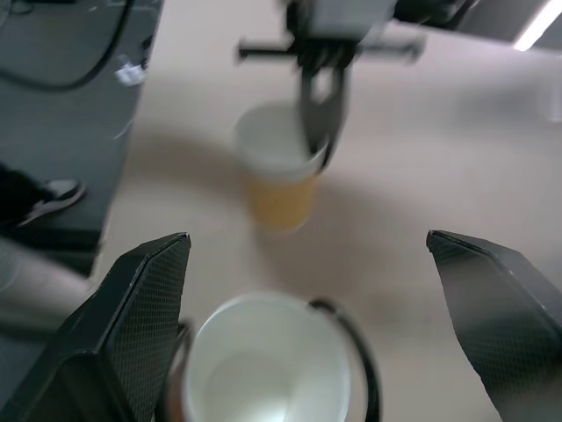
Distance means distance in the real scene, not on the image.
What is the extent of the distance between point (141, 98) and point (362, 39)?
0.847 feet

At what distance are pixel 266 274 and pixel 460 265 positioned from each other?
8.40 inches

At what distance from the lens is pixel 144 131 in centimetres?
34.7

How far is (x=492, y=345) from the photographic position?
0.234ft

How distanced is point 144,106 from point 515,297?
1.230ft

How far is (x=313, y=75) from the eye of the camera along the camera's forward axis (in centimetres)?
22.7

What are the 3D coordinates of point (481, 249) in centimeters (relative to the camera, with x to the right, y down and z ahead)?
(4.6, 0.8, 7.9)

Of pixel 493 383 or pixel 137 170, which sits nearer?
pixel 493 383

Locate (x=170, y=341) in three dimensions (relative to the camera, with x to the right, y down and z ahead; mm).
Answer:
(-26, 31, 82)

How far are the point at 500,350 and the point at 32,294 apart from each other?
0.443 metres

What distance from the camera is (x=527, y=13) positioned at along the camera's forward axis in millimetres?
989

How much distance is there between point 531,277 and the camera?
0.069m

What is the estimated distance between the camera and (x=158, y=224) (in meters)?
0.295

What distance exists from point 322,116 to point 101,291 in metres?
0.202

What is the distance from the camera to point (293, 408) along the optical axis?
231 mm

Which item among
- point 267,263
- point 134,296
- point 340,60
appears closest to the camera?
point 134,296

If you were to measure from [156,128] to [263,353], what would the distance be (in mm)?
241

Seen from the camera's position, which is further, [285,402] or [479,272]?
[285,402]

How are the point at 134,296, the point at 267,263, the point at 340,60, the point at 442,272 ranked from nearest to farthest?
the point at 134,296, the point at 442,272, the point at 340,60, the point at 267,263

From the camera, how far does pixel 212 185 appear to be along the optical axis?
1.069 ft

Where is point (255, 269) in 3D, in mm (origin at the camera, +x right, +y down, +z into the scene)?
(-19, 48, 288)

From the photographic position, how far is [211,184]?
327 mm

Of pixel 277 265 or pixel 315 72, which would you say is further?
pixel 277 265
